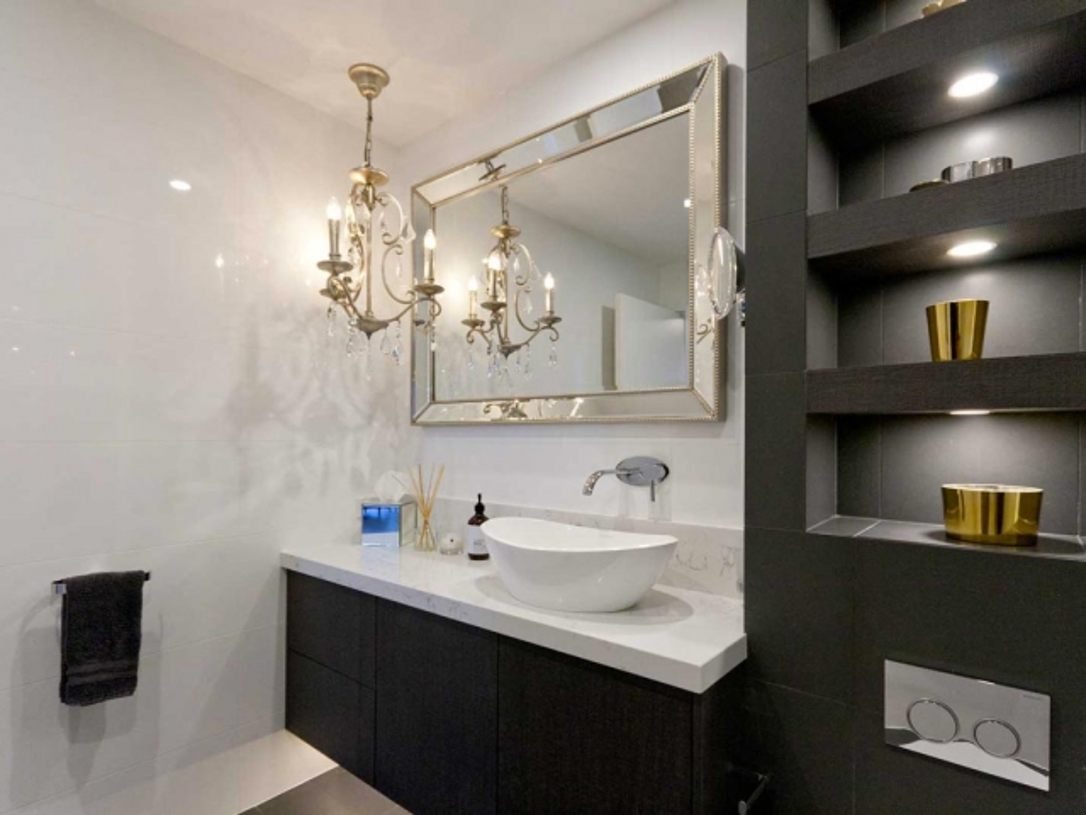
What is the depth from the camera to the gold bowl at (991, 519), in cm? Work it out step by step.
Edges: (942, 510), (1040, 517)
Real span parallel to the image plane ≈ 17.5 cm
Span in pixels = √((1040 − 942)² + (517 − 510)²) = 98 px
Focal length ≈ 570 px
Depth = focal length × real span / span in pixels = 570 × 17.5 / 98 = 101.8 cm
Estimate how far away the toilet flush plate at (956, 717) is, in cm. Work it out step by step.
Edges: (883, 706), (1050, 744)
Real span parallel to the image plane ≈ 29.4 cm
Span in pixels = √((1050 − 883)² + (744 − 706)²) = 171 px
Depth = focal length × real span / span in pixels = 570 × 29.4 / 171 = 98.0 cm
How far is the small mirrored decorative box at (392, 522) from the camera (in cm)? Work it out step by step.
Edges: (360, 521), (416, 521)
Real span parallel to the image plane ≈ 20.8 cm
Span in pixels = 416 − 360 = 56 px
Depth = focal length × real span / span in pixels = 570 × 20.8 / 56 = 211.7 cm
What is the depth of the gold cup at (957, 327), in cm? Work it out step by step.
Edges: (927, 330), (986, 330)
Real span parallel to the image plane ≈ 10.8 cm
Span in pixels = 986 − 927 = 59 px
Depth = focal length × real span / span in pixels = 570 × 10.8 / 59 = 104.3 cm
